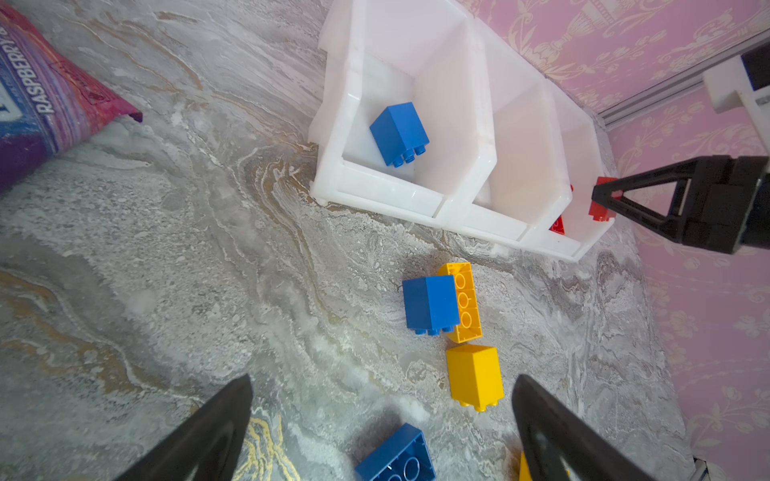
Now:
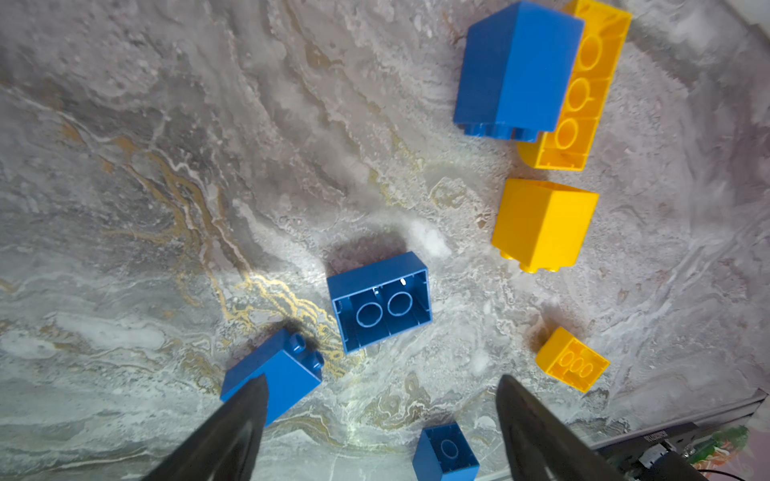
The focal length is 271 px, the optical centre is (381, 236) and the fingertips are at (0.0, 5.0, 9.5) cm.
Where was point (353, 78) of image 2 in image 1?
[352, 322]
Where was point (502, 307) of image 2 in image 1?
[477, 449]
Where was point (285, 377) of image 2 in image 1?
out of view
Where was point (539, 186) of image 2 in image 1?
[464, 352]
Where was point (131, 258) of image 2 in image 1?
out of view
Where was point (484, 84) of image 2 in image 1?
[420, 312]
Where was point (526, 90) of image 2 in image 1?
[440, 310]
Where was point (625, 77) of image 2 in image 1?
[481, 278]
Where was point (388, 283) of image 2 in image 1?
[398, 456]
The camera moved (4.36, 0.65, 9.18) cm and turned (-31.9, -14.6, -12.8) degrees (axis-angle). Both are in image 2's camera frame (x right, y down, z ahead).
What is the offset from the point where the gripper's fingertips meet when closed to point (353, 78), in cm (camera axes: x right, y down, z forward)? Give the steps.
Same point in image 1: (352, 322)
Lens distortion: small, but non-square pixels can throw off triangulation
Depth by eye ≈ 11.5 cm
Right of the camera ≈ -1.2 cm
Down from the camera ≈ -6.3 cm
Offset = (right, down, depth) − fingertips = (-1.2, -6.3, 11.5) − (0.0, 5.0, 9.5) = (-1.2, -11.3, 2.0) cm
Would closing now pinch that exact spot? no
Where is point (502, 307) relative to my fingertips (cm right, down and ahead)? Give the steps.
Same point in image 1: (477, 449)
Lens distortion: small, but non-square pixels can throw off triangulation
Depth by eye ≈ 19.1 cm
Right of the camera ≈ 8.5 cm
Down from the camera ≈ 4.7 cm
Offset = (right, down, depth) − fingertips = (8.5, 4.7, 19.1) − (0.0, 5.0, 9.5) = (8.5, -0.3, 9.6) cm
Would closing now pinch that exact spot? no
